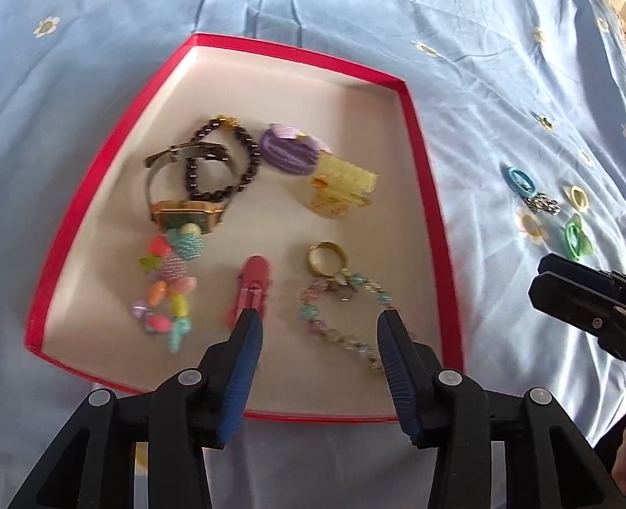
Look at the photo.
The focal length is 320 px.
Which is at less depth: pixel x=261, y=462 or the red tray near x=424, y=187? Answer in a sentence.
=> Depth-wise, of pixel x=261, y=462 and the red tray near x=424, y=187, the nearer is pixel x=261, y=462.
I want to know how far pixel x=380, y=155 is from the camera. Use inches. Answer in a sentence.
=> Pixel x=380, y=155 lies at roughly 9.4 in from the camera.
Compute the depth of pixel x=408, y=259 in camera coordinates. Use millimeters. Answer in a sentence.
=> Seen from the camera, pixel x=408, y=259 lies at a depth of 195 mm.
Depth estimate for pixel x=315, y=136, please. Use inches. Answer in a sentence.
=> Pixel x=315, y=136 lies at roughly 9.2 in from the camera.
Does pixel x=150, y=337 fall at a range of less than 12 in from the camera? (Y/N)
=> Y
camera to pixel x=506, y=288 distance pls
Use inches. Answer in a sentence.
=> The depth of pixel x=506, y=288 is 7.6 in.
